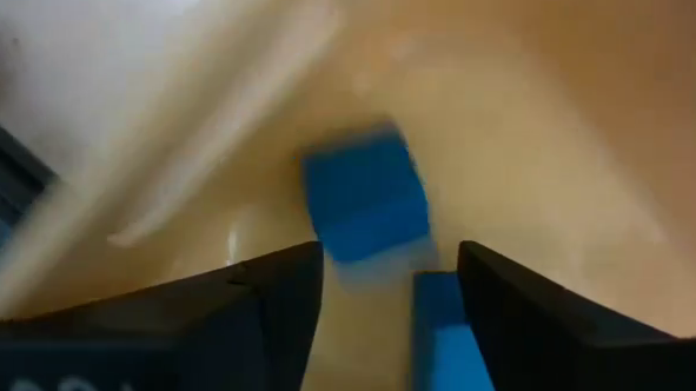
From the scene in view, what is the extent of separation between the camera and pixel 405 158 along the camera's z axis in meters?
0.107

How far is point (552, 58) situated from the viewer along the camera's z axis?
11.8cm

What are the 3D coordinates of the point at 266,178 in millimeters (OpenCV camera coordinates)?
(-25, -5, 119)

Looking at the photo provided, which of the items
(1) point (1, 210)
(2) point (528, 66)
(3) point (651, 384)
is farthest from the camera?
(2) point (528, 66)

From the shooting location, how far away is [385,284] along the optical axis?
0.138 meters

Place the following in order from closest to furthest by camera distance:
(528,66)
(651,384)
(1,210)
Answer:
(651,384)
(1,210)
(528,66)

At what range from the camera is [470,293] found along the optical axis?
0.314 ft

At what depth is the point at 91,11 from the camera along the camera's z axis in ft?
0.318

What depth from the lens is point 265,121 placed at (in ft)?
0.371

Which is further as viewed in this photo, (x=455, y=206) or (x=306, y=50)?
(x=455, y=206)

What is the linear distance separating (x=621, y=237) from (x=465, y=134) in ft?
0.266

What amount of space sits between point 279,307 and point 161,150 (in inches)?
2.66

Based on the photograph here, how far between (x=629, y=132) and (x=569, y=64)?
37mm

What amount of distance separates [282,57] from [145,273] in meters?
0.082

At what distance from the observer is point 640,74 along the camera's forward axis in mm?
125

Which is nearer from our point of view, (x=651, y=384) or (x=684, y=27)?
(x=651, y=384)

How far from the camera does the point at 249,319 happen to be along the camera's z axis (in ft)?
0.203

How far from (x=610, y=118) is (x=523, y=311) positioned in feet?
0.312

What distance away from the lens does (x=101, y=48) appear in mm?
100

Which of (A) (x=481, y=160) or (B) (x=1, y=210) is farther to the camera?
(A) (x=481, y=160)

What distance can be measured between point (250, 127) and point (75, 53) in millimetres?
47

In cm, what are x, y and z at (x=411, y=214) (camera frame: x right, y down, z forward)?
(1.7, 0.5, 10.3)

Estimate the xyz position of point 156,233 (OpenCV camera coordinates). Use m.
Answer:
(-0.060, 0.012, 0.121)
